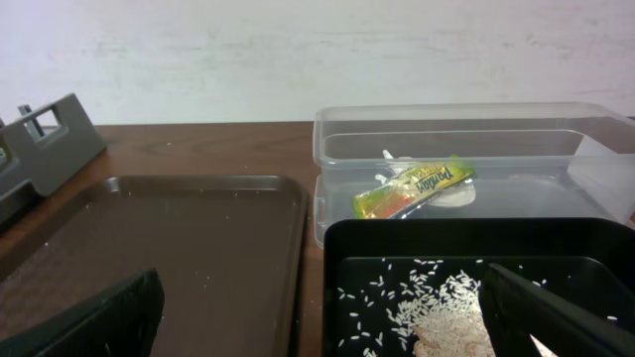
Which way is the green-and-yellow wrapper at pixel 420,182 from the gripper, left or right? right
How much reach is still needed along the approach axis to get level with the green-and-yellow wrapper at pixel 420,182? (Unit: inches) Just the number. 9.6
